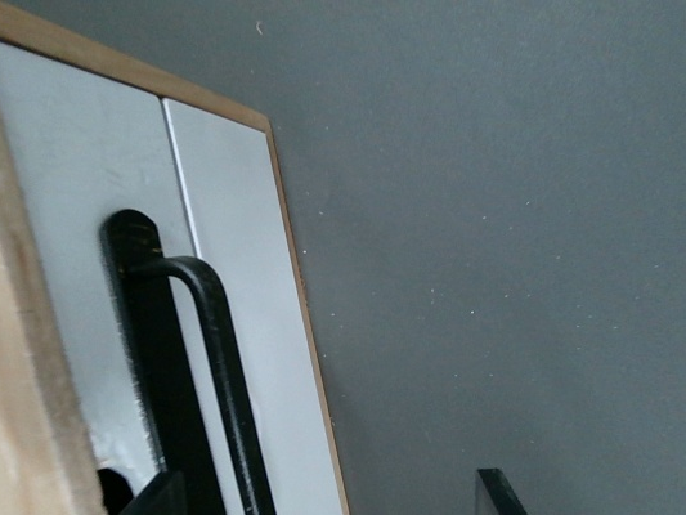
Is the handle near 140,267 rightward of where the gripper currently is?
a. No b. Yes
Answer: a.
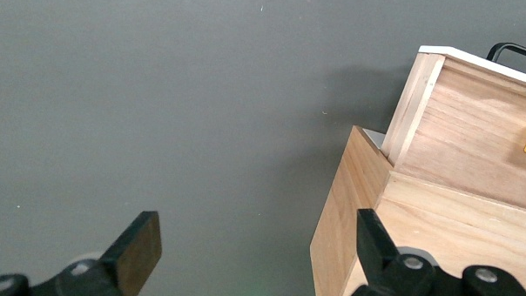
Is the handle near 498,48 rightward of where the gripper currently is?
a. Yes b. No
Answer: a.
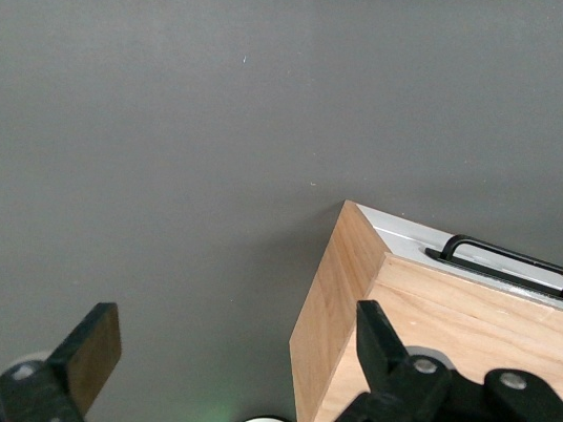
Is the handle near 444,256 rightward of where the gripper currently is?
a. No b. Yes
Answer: b.
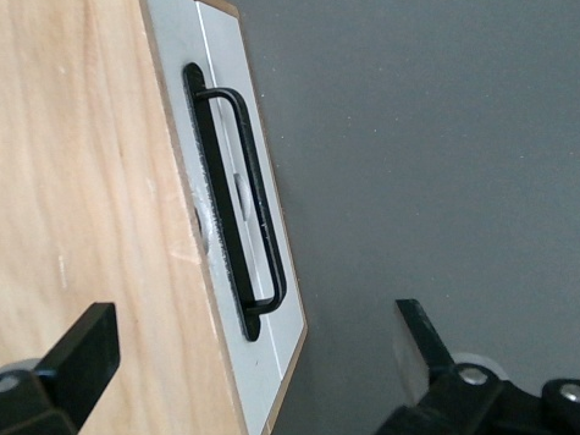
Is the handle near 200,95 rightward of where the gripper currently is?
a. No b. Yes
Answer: a.
